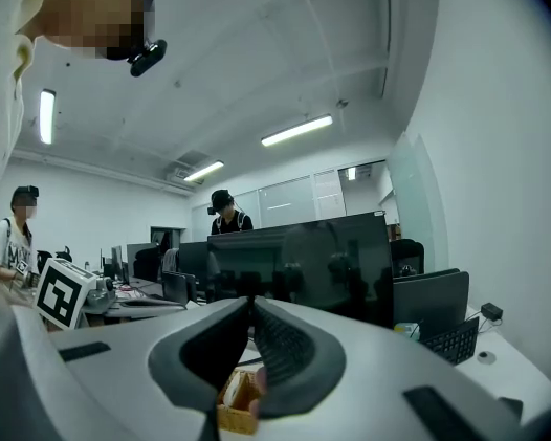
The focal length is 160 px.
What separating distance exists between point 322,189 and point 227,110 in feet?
7.415

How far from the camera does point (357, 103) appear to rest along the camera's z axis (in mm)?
2601

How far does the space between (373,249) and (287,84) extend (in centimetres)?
279.2

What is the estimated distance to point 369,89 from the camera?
2.327m

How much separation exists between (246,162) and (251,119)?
99.5 centimetres

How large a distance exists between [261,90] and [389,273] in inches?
117.46

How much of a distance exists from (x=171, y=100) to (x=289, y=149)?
2.389 metres

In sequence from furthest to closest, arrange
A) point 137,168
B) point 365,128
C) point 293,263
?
1. point 137,168
2. point 365,128
3. point 293,263

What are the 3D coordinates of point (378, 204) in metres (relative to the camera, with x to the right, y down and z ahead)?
(1.919, -0.283, 2.718)

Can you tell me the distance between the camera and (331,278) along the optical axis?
40.7 cm

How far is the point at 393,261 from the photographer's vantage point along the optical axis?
129.9 centimetres

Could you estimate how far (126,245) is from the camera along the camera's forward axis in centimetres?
272.0

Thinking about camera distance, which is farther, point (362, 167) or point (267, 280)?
point (362, 167)

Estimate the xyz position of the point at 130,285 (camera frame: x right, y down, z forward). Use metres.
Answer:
(-1.155, 0.542, 0.913)

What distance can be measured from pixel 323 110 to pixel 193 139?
107.39 inches

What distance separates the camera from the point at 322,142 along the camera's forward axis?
287.3 centimetres

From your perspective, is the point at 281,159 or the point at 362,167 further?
the point at 281,159

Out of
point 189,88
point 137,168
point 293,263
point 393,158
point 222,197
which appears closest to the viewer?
point 293,263

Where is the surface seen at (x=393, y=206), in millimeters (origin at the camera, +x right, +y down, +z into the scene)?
(2166, -240, 2605)

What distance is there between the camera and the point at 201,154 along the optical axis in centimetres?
352.1

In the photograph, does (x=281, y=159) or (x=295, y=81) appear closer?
(x=295, y=81)

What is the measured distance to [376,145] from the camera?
2.473 metres

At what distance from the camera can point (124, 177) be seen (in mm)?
2561
